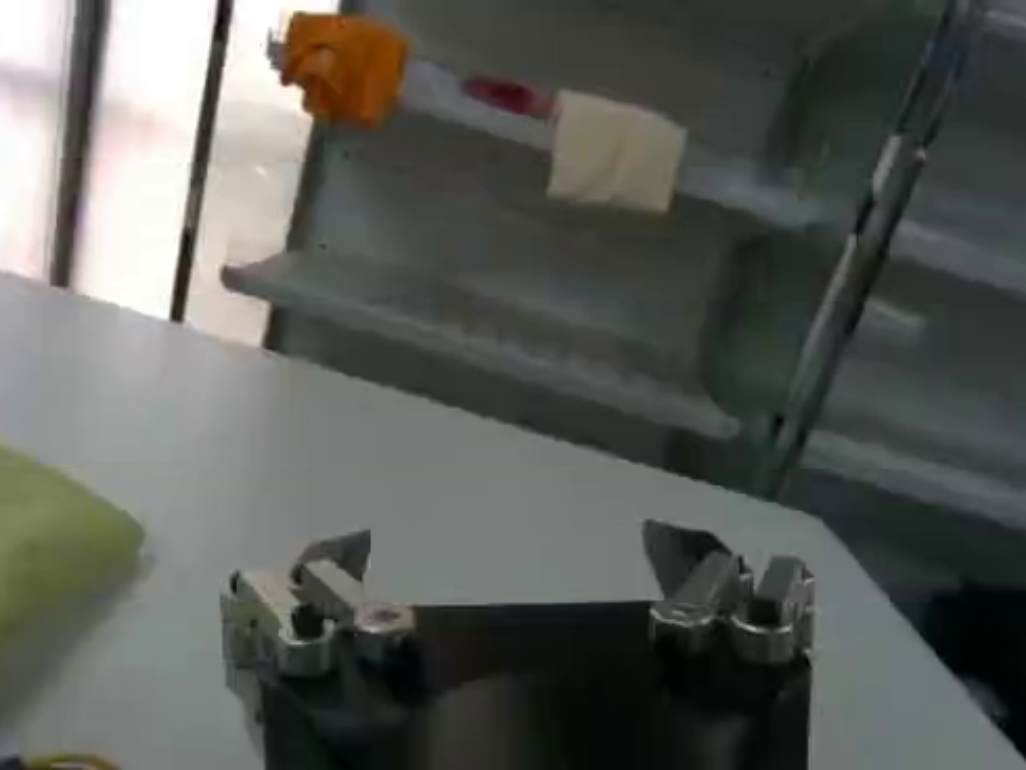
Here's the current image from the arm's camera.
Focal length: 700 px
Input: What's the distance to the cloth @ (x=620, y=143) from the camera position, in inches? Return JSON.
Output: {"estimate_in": 41.9}
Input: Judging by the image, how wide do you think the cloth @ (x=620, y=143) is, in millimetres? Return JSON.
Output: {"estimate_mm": 193}
